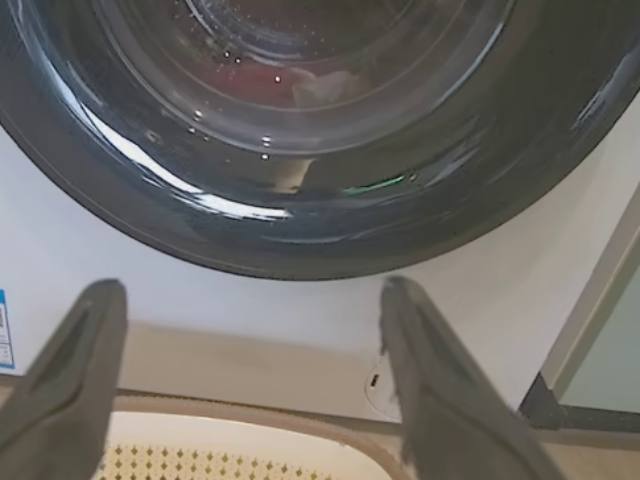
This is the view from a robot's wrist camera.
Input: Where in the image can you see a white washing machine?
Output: 11,212
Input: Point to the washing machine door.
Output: 619,29
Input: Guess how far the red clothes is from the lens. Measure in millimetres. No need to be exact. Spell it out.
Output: five hundred nine millimetres
